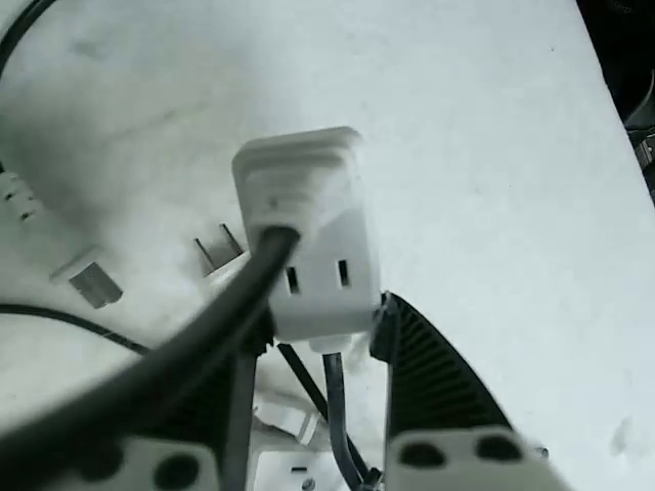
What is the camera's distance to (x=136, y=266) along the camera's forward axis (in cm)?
18.3

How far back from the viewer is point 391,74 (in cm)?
25.0

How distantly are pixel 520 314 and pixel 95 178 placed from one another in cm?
23.0

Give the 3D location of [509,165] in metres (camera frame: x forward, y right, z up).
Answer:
(0.276, 0.111, 0.044)

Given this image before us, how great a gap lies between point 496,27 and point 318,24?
12.4 cm

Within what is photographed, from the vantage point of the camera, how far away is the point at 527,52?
0.972ft

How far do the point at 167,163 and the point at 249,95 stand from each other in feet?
0.165

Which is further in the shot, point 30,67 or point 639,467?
point 639,467

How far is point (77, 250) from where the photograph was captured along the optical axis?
175mm

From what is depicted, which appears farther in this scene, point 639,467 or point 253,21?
point 639,467

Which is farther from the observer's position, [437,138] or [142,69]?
[437,138]

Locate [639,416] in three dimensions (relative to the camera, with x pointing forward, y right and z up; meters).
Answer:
(0.309, 0.212, -0.119)

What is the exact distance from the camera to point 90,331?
0.570ft

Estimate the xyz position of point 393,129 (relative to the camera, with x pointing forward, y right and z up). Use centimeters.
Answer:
(24.6, 3.8, 5.8)

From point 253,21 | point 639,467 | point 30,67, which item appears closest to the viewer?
point 30,67

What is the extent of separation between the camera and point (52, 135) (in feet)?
0.576

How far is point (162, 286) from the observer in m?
0.187

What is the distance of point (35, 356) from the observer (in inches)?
6.49

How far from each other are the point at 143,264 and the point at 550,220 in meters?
0.233

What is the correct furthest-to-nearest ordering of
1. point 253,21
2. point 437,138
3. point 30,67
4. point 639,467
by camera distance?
point 639,467
point 437,138
point 253,21
point 30,67

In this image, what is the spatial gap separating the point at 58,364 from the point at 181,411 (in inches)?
4.22

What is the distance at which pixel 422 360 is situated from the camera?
4.00 inches

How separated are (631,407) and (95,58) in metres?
0.368
